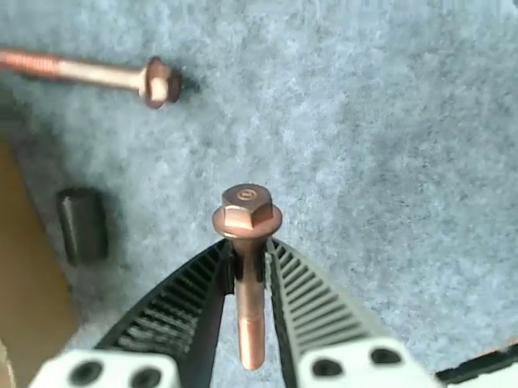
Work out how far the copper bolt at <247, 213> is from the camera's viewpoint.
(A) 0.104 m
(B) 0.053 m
(A)
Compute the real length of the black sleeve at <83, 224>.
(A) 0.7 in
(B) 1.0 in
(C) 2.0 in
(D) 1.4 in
(D)
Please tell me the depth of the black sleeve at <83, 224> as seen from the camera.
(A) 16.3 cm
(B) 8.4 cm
(A)
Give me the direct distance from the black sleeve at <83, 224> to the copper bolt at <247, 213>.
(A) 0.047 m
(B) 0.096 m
(B)
